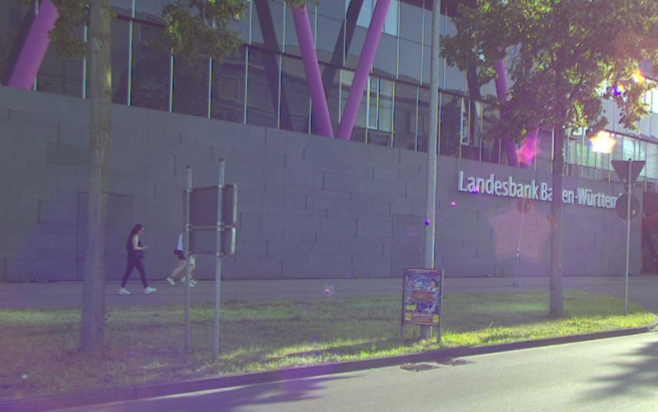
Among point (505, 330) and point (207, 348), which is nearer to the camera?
point (207, 348)

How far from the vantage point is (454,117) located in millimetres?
29647

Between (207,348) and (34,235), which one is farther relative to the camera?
(34,235)

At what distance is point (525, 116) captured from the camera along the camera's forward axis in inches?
546

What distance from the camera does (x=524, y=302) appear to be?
17091 millimetres

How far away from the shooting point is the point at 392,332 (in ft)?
35.3

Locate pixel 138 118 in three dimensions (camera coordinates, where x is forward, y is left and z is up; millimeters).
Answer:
(19755, 5486, 2398)

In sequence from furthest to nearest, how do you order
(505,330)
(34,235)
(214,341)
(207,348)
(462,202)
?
(462,202) → (34,235) → (505,330) → (214,341) → (207,348)

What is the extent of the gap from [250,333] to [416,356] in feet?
10.0

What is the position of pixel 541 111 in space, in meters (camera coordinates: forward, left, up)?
(13.78, -4.48, 1.90)

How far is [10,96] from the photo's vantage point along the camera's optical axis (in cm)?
1785

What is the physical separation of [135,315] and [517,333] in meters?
6.94

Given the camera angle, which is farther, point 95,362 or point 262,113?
point 262,113

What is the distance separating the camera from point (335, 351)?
913 centimetres

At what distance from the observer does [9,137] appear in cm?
1779

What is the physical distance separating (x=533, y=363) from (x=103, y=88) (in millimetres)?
6593

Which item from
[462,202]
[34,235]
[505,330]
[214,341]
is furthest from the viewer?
[462,202]

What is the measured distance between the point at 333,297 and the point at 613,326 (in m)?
6.43

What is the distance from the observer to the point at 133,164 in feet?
64.5

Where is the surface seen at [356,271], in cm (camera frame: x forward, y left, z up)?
(2432, -105, -235)

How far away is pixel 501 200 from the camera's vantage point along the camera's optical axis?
2928 centimetres

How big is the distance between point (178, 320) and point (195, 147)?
9.88 metres

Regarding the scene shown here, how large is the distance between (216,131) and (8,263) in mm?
6998
